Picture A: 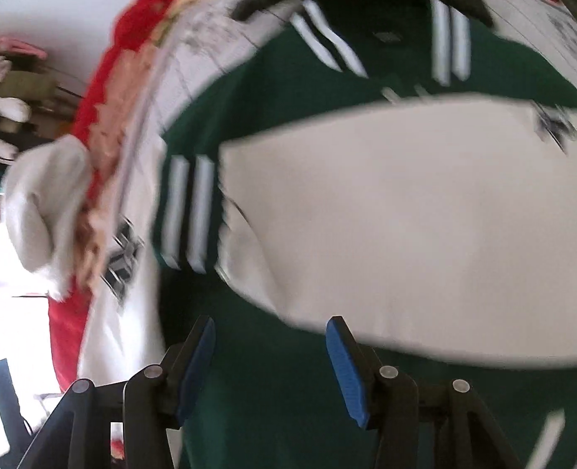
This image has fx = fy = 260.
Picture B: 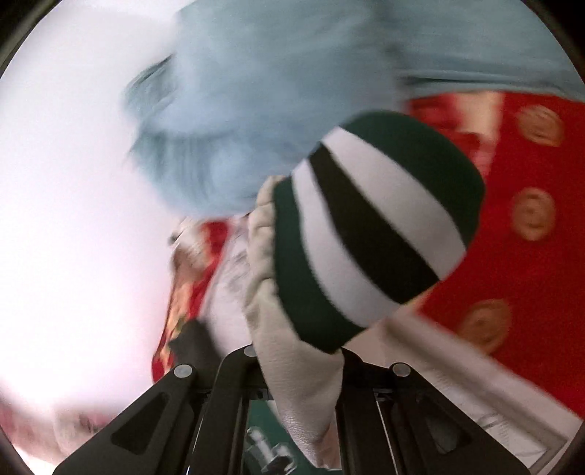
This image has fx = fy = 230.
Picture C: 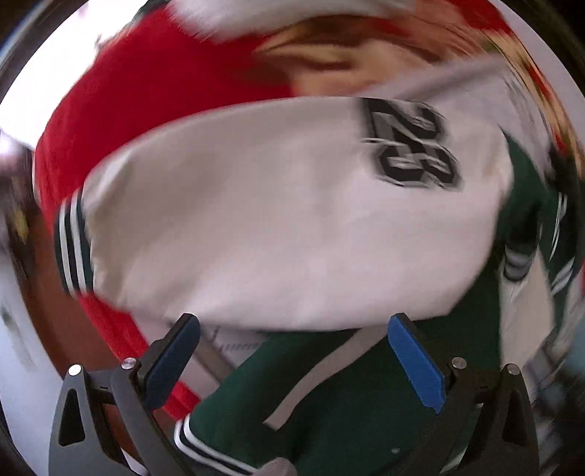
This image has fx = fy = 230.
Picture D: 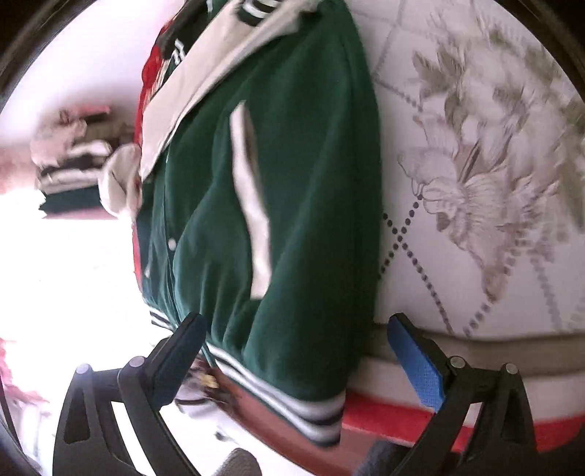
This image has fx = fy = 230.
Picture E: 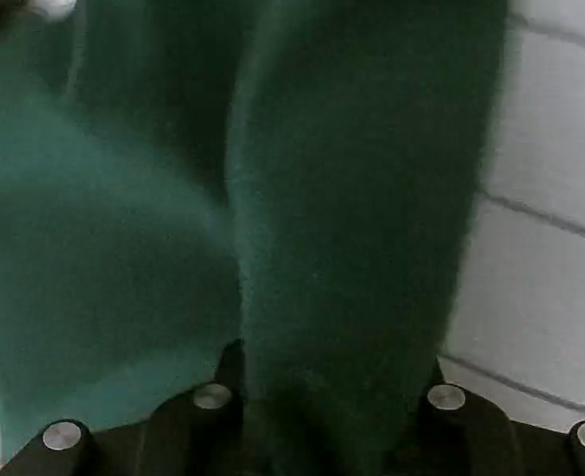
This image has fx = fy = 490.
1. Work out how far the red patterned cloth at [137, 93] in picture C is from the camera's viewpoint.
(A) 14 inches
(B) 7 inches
(B) 7 inches
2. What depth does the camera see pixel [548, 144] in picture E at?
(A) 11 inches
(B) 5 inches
(B) 5 inches
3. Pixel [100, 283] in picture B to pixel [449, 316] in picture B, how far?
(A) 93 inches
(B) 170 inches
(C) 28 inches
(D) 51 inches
(D) 51 inches
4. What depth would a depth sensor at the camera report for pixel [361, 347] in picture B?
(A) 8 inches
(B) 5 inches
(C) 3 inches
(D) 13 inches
(A) 8 inches
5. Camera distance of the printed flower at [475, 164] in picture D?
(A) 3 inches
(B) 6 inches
(A) 3 inches
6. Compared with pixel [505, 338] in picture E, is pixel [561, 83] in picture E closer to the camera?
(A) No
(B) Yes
(B) Yes
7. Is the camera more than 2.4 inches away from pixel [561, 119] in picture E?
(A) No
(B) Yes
(B) Yes
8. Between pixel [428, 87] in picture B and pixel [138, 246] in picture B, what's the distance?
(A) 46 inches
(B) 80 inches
(A) 46 inches
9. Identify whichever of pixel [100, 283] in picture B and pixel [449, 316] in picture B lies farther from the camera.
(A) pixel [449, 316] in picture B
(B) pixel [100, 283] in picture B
(B) pixel [100, 283] in picture B
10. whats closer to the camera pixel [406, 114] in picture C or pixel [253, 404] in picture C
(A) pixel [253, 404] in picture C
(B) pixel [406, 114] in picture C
(A) pixel [253, 404] in picture C
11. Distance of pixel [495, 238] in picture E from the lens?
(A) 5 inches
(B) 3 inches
(A) 5 inches
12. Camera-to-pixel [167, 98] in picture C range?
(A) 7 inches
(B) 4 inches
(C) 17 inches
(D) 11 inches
(A) 7 inches
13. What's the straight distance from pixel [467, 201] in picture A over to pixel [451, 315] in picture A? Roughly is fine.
2 inches
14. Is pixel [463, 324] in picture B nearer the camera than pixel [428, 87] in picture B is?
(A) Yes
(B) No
(A) Yes
